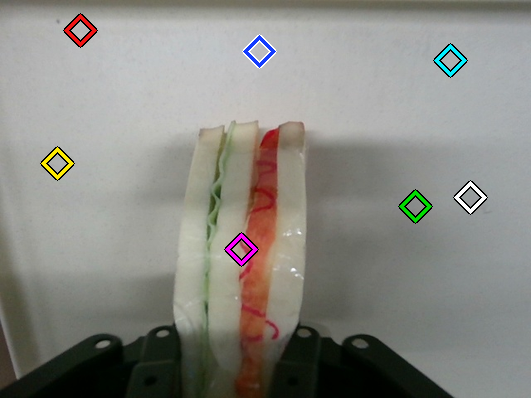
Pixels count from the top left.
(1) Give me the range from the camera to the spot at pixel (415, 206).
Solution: roughly 18.2 centimeters
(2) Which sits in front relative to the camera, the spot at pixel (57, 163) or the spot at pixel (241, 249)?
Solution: the spot at pixel (241, 249)
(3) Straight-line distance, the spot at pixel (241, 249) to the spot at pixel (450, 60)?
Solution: roughly 14.3 centimeters
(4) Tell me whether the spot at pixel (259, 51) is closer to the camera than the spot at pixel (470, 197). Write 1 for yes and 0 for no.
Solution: 1
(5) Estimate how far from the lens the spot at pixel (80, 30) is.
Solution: roughly 15.0 centimeters
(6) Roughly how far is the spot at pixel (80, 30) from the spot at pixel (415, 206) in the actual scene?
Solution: roughly 19.4 centimeters
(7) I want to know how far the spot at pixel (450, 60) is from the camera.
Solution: roughly 16.1 centimeters
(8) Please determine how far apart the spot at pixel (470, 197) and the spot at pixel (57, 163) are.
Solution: roughly 22.7 centimeters
